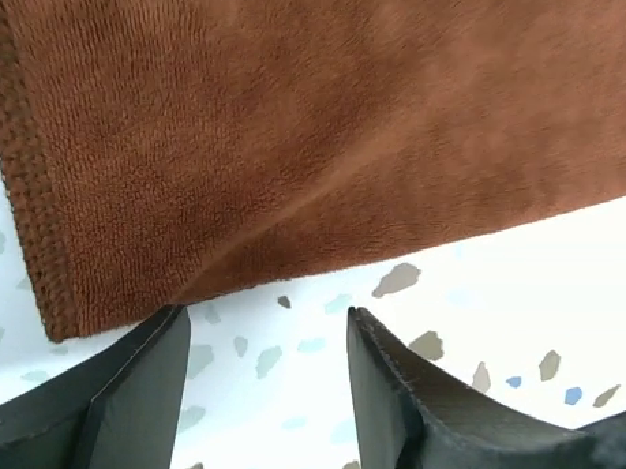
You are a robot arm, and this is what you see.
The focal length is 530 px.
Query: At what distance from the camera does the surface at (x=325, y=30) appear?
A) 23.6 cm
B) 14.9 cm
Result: B
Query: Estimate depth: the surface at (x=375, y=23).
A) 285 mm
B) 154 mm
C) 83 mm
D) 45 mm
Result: B
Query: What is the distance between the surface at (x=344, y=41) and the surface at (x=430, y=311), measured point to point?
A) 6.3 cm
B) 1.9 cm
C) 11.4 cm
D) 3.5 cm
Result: C
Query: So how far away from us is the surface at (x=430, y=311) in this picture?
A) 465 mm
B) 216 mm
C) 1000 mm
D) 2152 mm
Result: B
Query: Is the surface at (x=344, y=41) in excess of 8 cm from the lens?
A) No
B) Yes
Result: B
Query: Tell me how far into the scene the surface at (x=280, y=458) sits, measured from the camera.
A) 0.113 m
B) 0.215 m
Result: B
